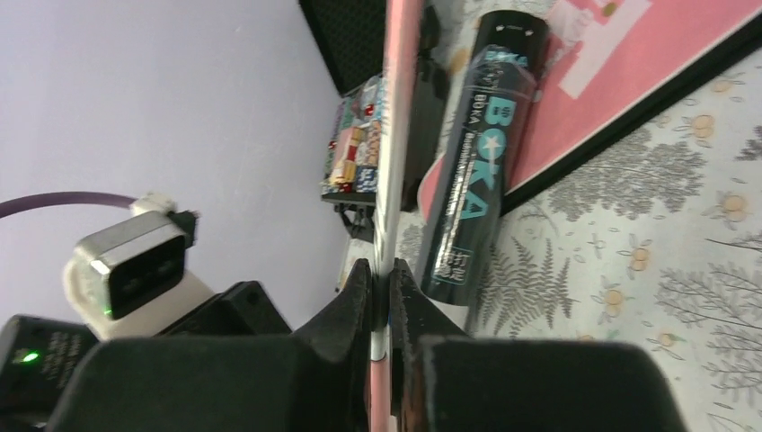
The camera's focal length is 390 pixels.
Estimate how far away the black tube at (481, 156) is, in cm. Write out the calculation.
Real span ~ 6.2 cm
Opposite edges: (447, 147), (511, 165)
Span in pixels = sqrt((511 - 447)**2 + (165 - 147)**2) = 66 px
Depth = focal length * real span / span in pixels = 390 * 6.2 / 66 = 36.6 cm
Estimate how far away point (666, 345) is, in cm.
24.8
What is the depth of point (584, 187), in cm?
32.5
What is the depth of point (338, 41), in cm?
72.6
